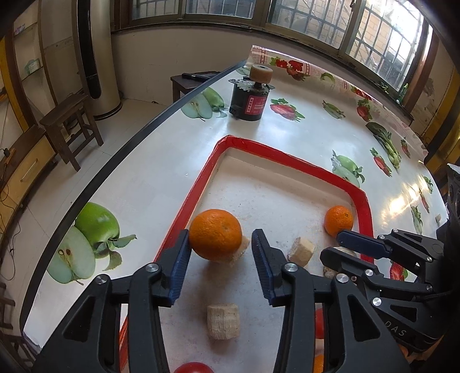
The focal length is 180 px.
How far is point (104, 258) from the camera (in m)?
0.127
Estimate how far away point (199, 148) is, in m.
0.222
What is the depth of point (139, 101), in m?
1.654
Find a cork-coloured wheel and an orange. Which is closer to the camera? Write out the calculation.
Cork-coloured wheel: pixel (261, 74), depth ≈ 21.5 cm
Orange: pixel (215, 235), depth ≈ 10.4 cm
Depths: 10.4 < 21.5
Answer: orange
